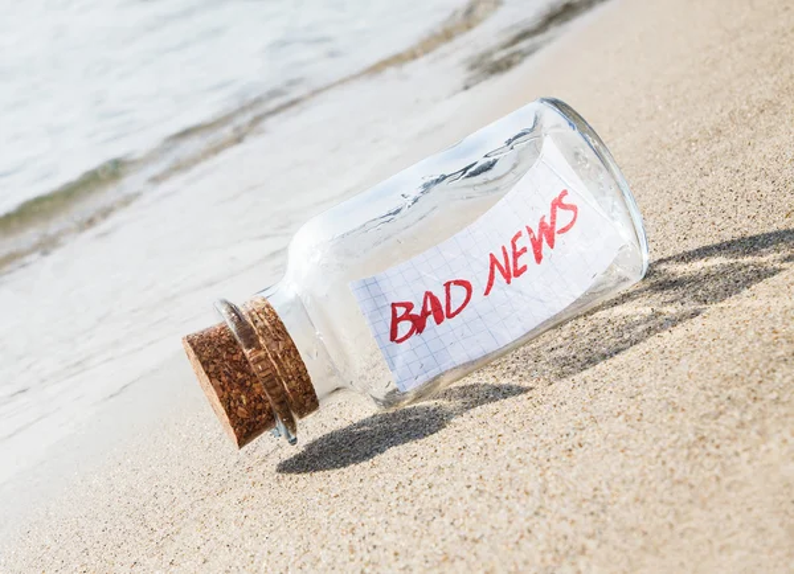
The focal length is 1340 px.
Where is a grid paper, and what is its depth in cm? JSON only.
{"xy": [475, 267], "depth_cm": 33.0}
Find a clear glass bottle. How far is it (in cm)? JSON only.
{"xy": [436, 270], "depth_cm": 33.0}
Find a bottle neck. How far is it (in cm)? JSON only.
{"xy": [305, 337], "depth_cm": 33.0}
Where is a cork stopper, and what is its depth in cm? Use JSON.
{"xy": [252, 373], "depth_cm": 31.4}
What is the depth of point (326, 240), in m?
0.340
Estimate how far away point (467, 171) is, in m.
0.351
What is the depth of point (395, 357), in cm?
32.3
